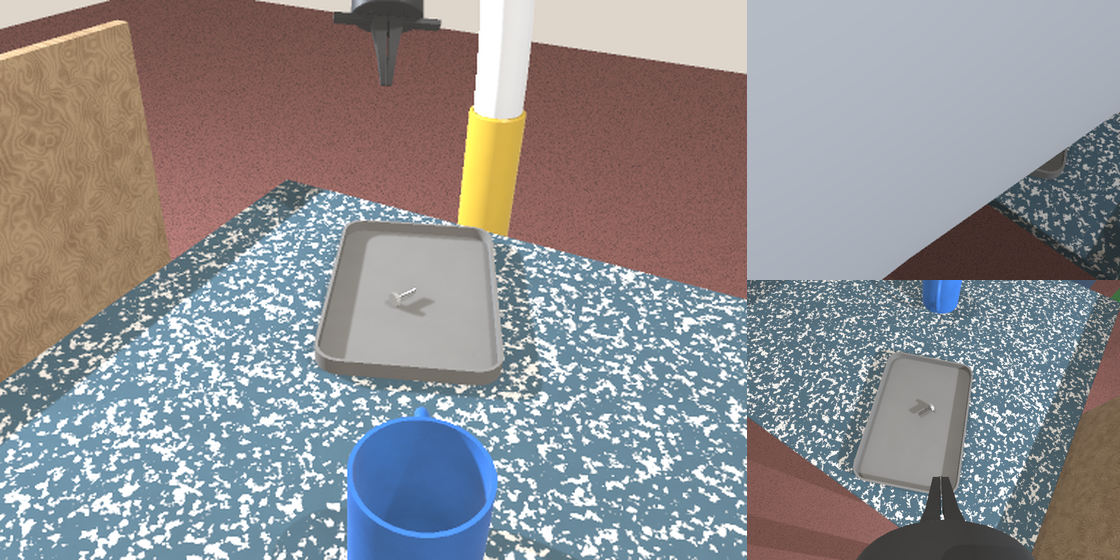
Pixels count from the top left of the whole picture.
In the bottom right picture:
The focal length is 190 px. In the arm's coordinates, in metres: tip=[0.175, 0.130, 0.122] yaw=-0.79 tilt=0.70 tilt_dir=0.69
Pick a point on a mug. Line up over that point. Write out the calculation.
Mug: at (946, 294)
Spot straight below the gripper: (930, 485)
Gap right in the image ≈ 0.029 m
Gap up in the image ≈ 0.380 m
Image right, in the arm's axes = (cos(yaw), sin(yaw)) = (cos(-0.79), sin(-0.79)) = (0.704, -0.710)
Image up, in the arm's axes = (-sin(yaw), cos(yaw)) = (0.710, 0.704)
Move = gap right × image right + gap up × image up = 0.029 × (0.704, -0.710) + 0.380 × (0.710, 0.704) = (0.290, 0.247) m
New position = tip + move = (0.175, 0.130) + (0.290, 0.247) = (0.465, 0.377) m
Distance to move = √(0.290² + 0.247²) = 0.381 m
Lined up before moving (within 0.02 m)? 0.381 ≥ 0.02, so no
